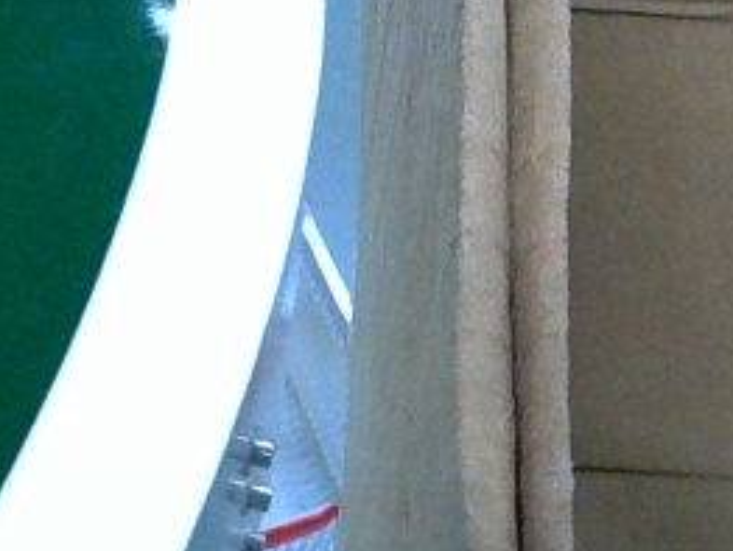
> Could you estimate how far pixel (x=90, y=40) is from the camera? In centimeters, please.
53.1 cm
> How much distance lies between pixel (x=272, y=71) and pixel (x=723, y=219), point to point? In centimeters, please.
22.2 cm
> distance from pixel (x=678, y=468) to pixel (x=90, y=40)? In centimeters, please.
35.8 cm
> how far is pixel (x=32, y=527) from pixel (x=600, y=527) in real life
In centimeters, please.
17.8 cm
